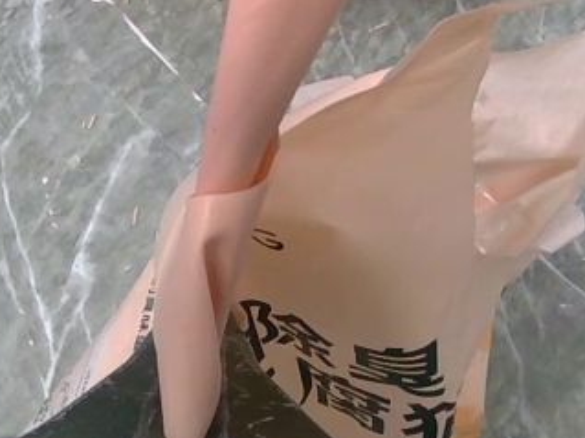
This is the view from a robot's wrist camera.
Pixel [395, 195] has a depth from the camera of 13.7 cm.
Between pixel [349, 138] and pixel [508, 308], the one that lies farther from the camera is pixel [508, 308].
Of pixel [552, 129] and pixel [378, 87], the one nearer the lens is pixel [378, 87].
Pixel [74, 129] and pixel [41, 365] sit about 14.2 cm from each other.
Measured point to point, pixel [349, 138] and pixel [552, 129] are 10.3 cm apart.
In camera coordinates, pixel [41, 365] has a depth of 36.0 cm.
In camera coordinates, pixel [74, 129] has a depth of 41.8 cm.
